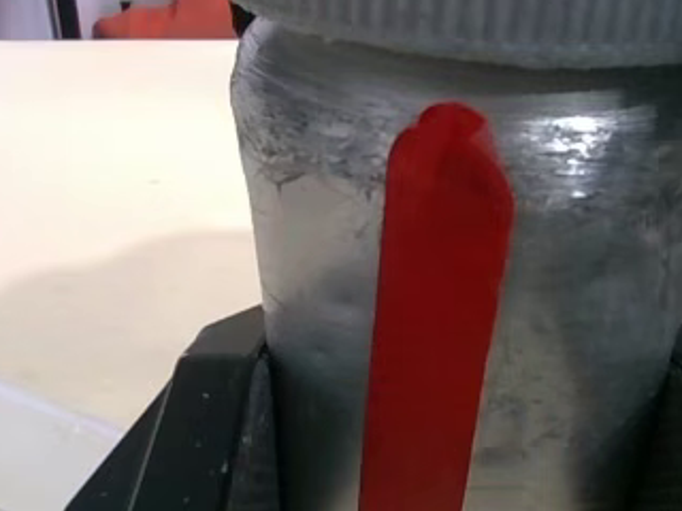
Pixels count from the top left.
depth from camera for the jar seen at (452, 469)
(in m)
That's 0.072 m.
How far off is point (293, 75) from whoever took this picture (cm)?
6.7 cm from the camera.
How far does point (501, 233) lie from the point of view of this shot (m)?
Estimated at 0.063 m.
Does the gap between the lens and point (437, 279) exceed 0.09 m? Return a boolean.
false
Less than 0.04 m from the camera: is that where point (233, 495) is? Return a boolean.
false
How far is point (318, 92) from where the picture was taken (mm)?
Depth: 66 mm.
